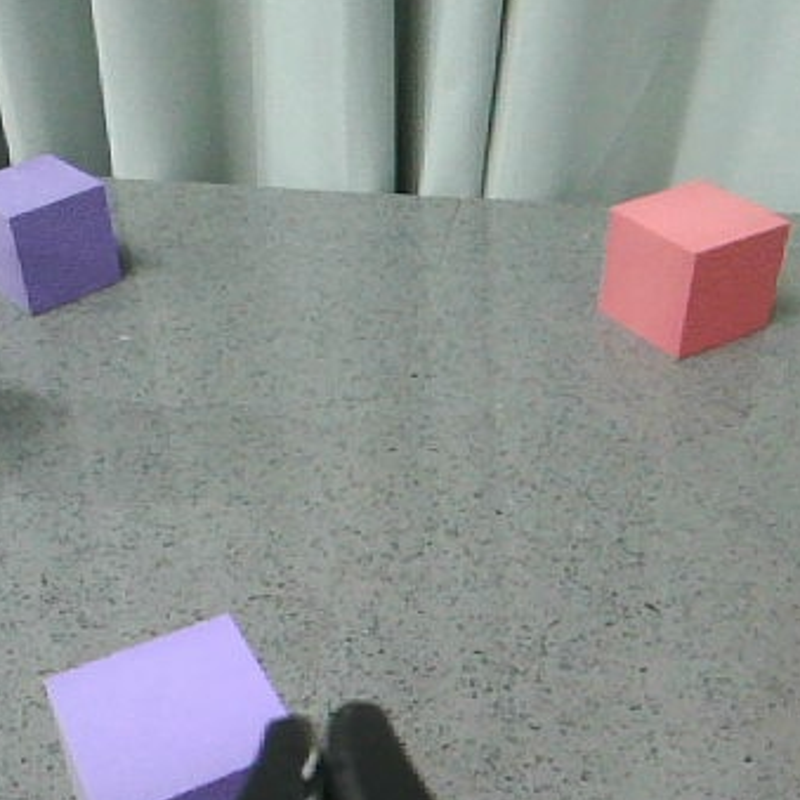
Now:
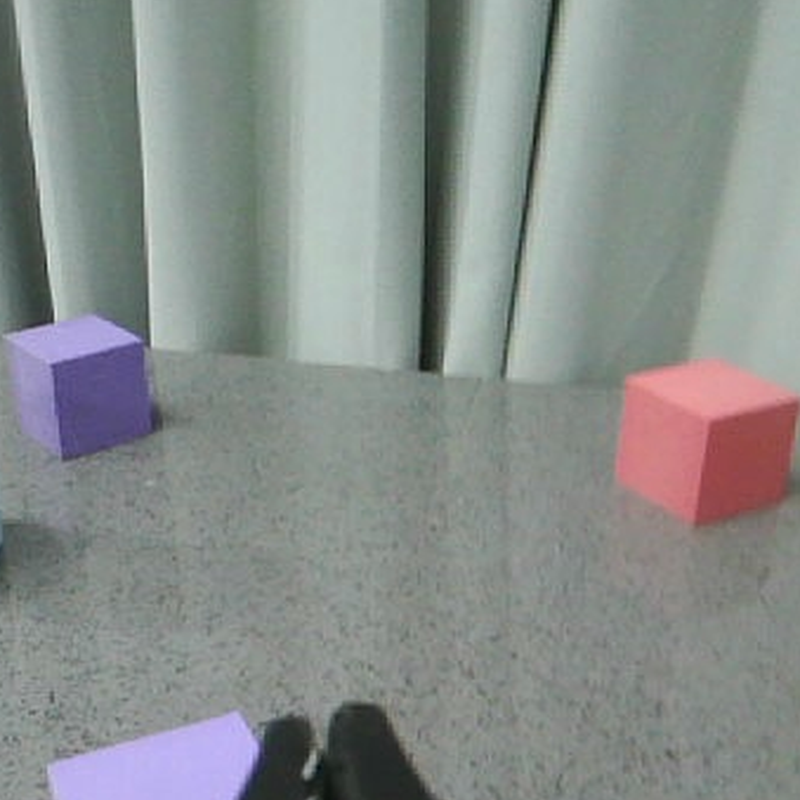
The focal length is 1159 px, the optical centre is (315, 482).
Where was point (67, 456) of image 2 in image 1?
[36, 311]
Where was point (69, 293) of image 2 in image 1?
[22, 122]
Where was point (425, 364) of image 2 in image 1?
[402, 182]
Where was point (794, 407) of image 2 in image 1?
[782, 232]
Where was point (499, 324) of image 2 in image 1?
[476, 140]
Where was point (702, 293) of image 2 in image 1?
[688, 95]
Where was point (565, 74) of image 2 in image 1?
out of view
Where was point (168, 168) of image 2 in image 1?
out of view
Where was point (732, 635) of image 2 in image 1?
[714, 478]
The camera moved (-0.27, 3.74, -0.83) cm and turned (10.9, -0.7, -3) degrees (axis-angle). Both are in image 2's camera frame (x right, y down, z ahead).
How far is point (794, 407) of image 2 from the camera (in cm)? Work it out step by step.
Same point in image 1: (782, 232)
Lens distortion: small
With the camera's turn undone = (782, 232) rotated by (-10.9, 0.7, 3) degrees = (795, 480)
Disparity in y = 480 − 407 = 73 px
Pixels from centre = 480 − 482 = -2 px
Depth = (focal length × move down − pixels from centre × move ahead) ÷ disparity = (1159 × 3.74 − (-2) × (-0.83)) ÷ 73 = (4334.66 − 1.66) ÷ 73 = 4333 ÷ 73 = 59.4 cm
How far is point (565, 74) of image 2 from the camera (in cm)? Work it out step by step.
Same point in image 1: out of view, so can't triangulate
Estimated depth ≈ 68.3 cm
